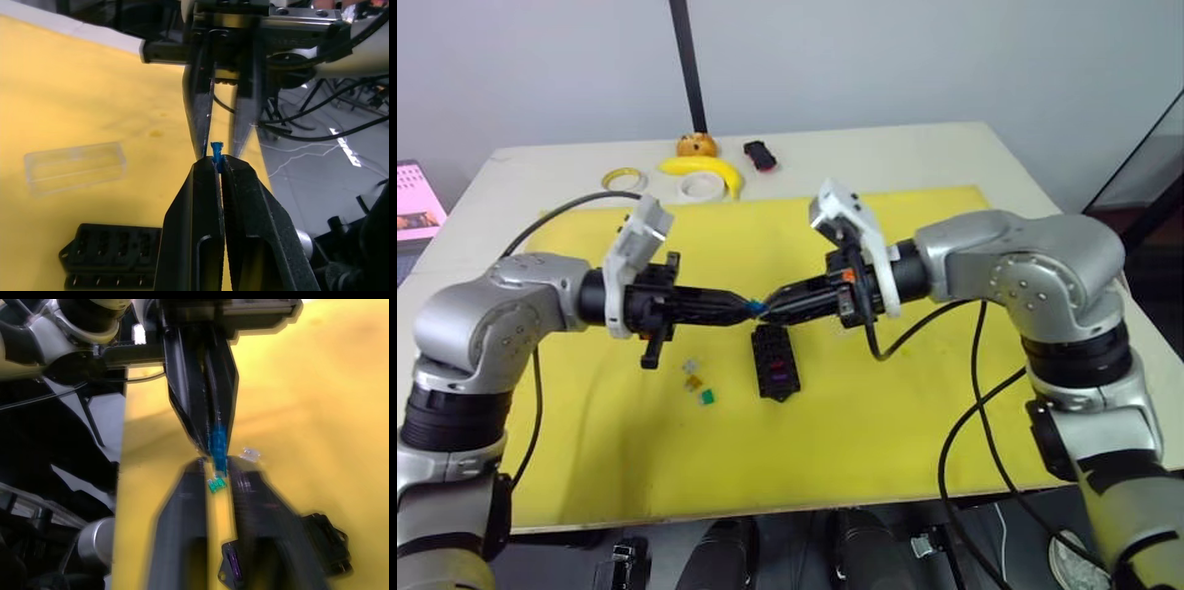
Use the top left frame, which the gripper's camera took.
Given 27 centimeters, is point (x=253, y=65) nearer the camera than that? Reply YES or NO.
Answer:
YES
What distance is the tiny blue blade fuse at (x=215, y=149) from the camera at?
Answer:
approximately 9.6 centimeters
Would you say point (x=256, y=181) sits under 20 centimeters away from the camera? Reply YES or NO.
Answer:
YES
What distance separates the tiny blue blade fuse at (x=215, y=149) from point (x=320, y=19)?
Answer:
approximately 10.0 centimeters
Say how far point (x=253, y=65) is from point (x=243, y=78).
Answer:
approximately 1.0 centimeters
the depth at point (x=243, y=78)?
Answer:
approximately 12.8 centimeters
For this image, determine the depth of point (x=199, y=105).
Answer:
approximately 12.1 centimeters
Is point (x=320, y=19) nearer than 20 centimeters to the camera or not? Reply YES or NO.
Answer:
YES
